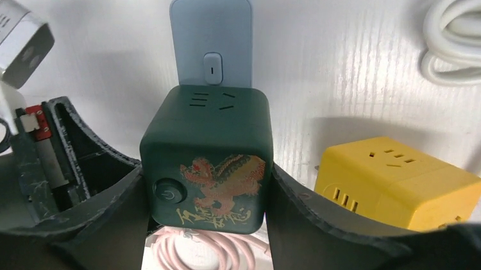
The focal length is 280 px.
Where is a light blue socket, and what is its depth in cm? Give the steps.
Position in the image: (211, 42)
Opposite edges: (172, 33), (252, 33)
Apparent size = 252 - 172 = 80 px
Real size: about 4.0 cm
Distance from the camera = focal length * real size / apparent size = 280 * 4.0 / 80 = 14.0 cm
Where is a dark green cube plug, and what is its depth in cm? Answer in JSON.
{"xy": [208, 138], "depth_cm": 10.8}
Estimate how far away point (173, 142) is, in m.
0.11
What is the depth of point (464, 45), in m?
0.14
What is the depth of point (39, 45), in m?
0.16
